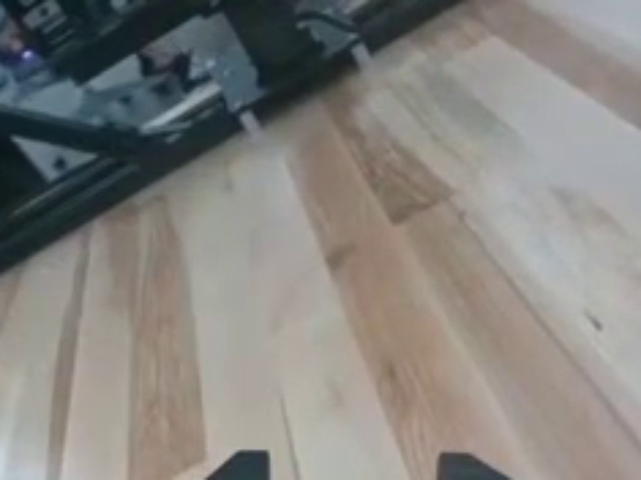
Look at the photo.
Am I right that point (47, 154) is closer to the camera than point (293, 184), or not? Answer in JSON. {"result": false}
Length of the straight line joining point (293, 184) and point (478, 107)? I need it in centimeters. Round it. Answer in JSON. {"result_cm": 14}
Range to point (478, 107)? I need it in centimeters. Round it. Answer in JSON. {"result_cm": 58}
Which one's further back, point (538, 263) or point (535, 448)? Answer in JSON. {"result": "point (538, 263)"}
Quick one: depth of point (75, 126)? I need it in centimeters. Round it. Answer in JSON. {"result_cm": 75}
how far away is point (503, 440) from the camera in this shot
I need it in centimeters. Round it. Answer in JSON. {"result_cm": 33}
